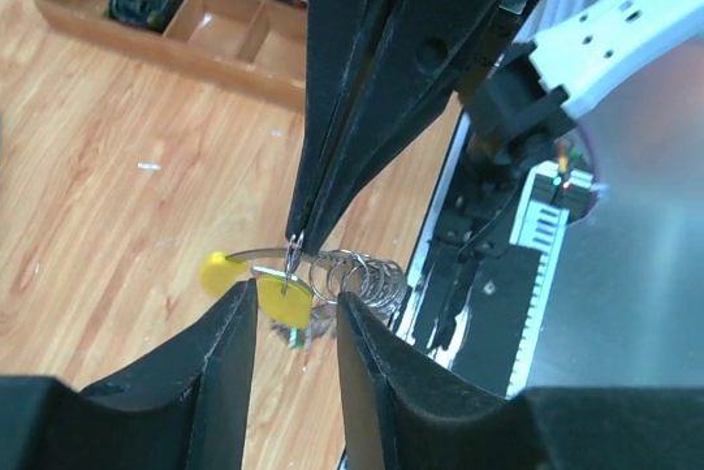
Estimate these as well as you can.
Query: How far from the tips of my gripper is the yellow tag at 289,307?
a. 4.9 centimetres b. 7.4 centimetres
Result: a
